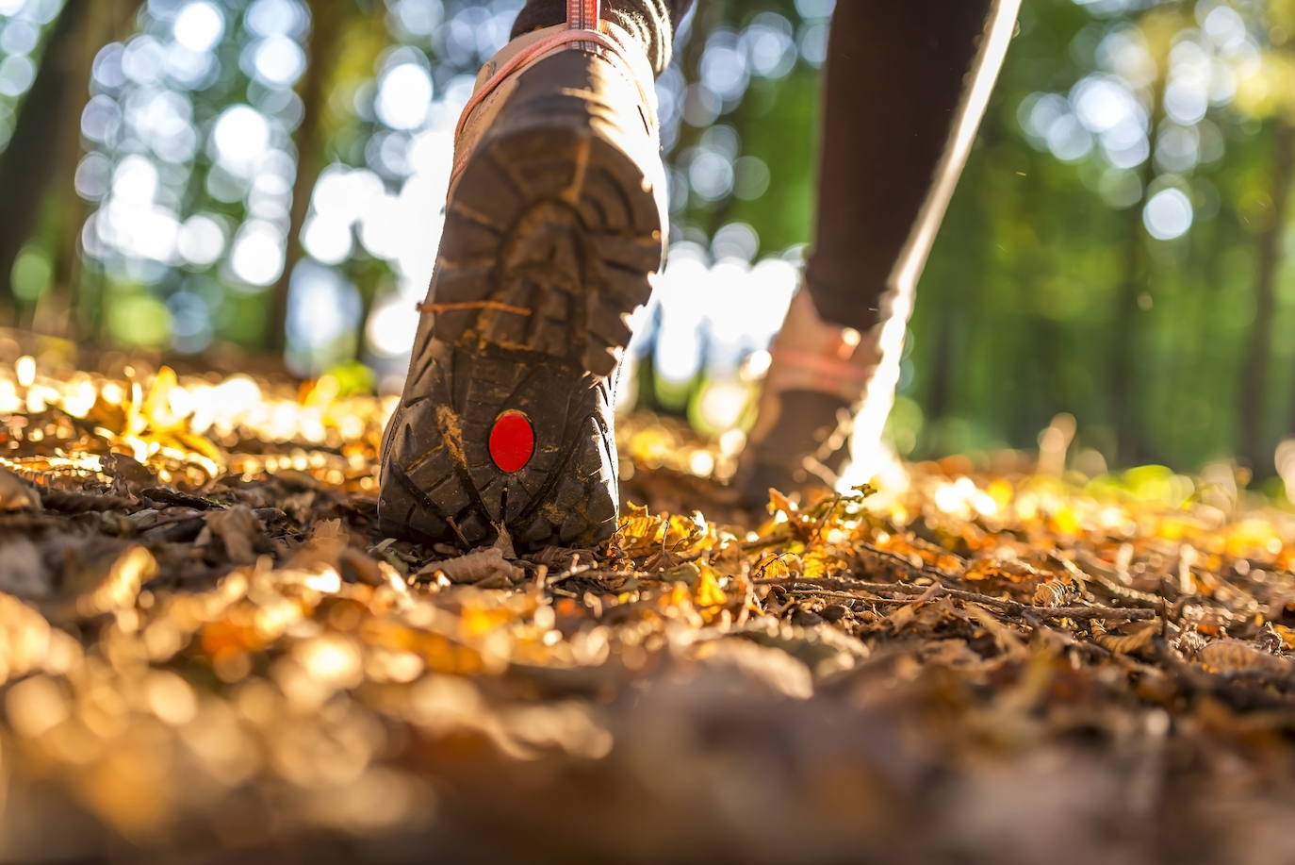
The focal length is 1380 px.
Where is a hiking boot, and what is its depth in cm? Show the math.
Position in the image: (530, 298)
Edge pixels: (480, 543), (592, 23)
Span in pixels = sqrt((592 - 480)**2 + (543 - 23)**2) = 532 px
True span ~ 24.0 cm
Depth = focal length * true span / span in pixels = 1380 * 24.0 / 532 = 62.3 cm
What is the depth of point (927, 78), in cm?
69.8
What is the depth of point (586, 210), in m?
0.610
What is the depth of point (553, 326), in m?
0.620
